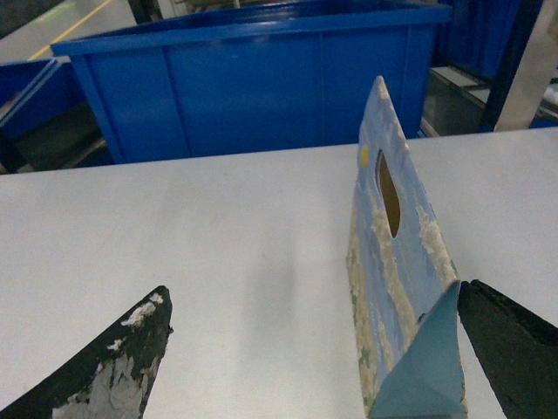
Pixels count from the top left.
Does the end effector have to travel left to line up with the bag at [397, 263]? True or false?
False.

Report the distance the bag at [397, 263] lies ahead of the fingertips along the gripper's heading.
Close to 3.9 cm.

